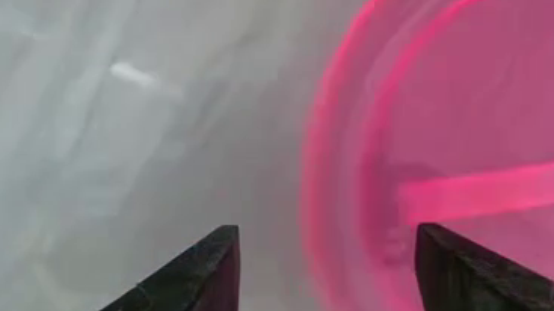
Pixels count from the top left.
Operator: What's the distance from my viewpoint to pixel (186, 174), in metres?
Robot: around 0.137 m
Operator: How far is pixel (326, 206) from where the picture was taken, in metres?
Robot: around 0.143 m
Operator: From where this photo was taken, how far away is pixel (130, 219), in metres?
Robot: around 0.136 m
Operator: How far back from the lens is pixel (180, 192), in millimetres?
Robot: around 137 mm
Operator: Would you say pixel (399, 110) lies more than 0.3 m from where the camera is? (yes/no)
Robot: no
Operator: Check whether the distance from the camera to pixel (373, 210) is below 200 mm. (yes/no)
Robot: yes
